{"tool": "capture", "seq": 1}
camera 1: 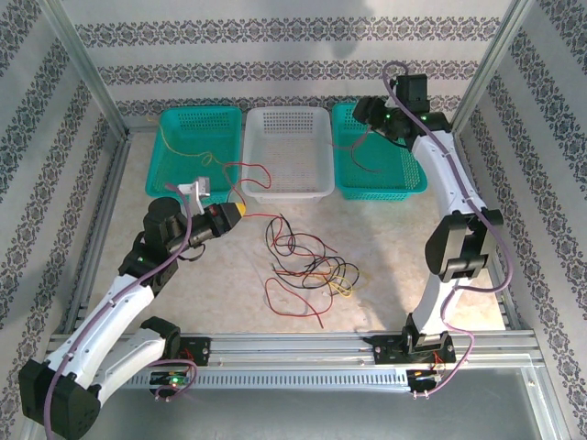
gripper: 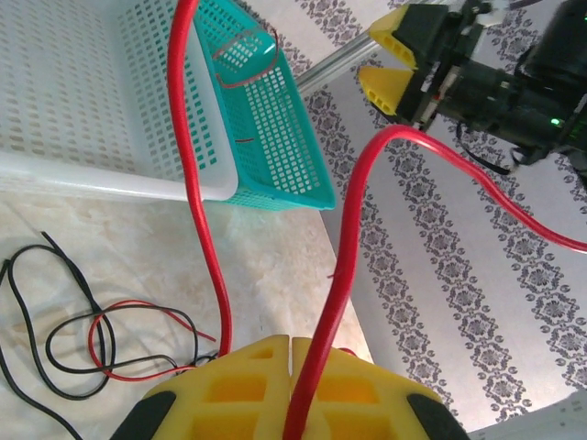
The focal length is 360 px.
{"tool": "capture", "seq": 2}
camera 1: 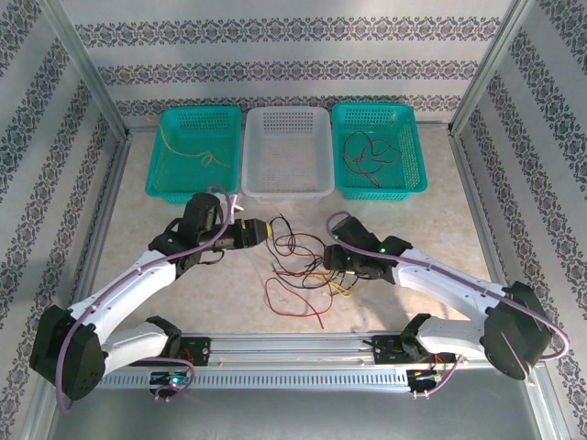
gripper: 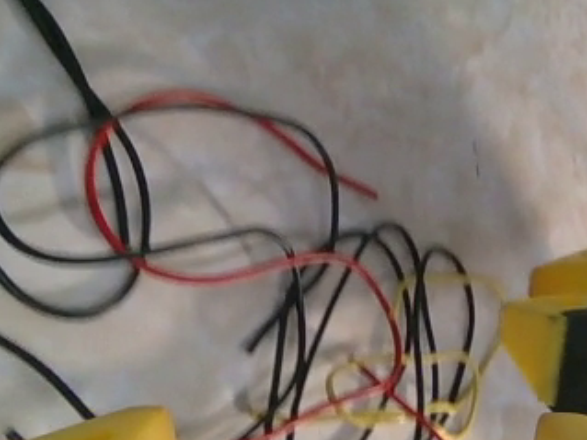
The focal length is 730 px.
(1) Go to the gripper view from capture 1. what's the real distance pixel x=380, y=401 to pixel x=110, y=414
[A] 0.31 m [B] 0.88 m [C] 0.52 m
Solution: A
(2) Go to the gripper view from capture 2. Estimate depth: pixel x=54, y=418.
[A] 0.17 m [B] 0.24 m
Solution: B
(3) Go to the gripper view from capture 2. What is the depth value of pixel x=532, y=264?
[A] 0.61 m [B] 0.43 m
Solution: B
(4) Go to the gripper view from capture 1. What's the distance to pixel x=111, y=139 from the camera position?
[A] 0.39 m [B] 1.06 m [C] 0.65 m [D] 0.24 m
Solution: A
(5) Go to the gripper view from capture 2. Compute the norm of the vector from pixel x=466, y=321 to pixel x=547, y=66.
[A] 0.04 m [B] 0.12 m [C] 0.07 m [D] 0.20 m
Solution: D
